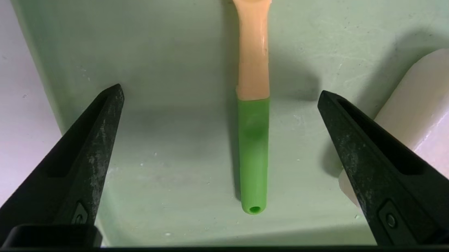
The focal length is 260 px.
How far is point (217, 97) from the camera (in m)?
0.115
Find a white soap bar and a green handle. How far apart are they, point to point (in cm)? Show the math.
White soap bar: pixel (420, 93), depth ~ 10.9 cm
Green handle: pixel (253, 121), depth ~ 11.2 cm
Gap across the image ~ 7.1 cm
Depth gap = 11.2 - 10.9 = 0.3 cm
Total distance = sqrt(gap across the image**2 + depth gap**2) = sqrt(7.1**2 + 0.3**2) = 7.1 cm
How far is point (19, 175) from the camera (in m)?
0.134
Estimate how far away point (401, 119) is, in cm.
11.5
